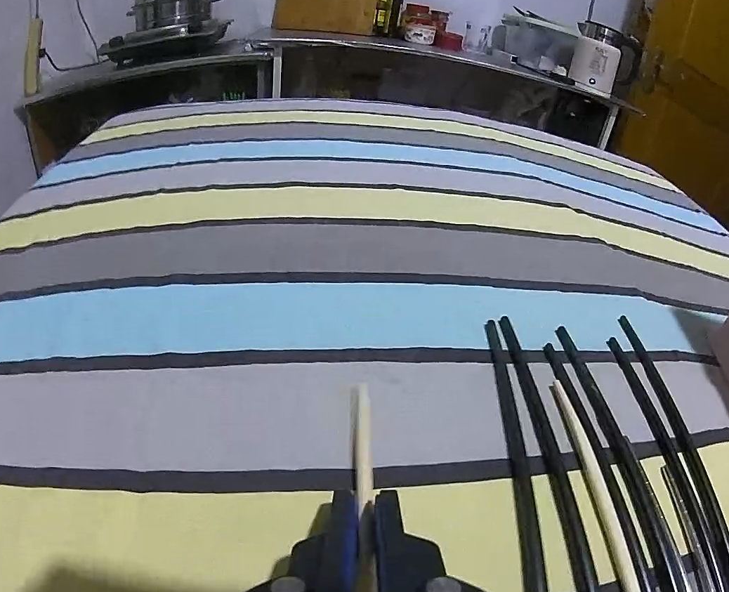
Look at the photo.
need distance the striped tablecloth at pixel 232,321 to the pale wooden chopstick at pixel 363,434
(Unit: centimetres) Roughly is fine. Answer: 8 cm
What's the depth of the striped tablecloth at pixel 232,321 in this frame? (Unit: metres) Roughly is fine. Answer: 0.17 m
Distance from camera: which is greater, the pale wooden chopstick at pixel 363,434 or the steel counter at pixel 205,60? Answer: The steel counter
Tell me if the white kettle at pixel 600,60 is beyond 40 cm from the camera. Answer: Yes
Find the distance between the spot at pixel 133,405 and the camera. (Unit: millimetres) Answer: 137 mm
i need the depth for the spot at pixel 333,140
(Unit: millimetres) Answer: 360 mm
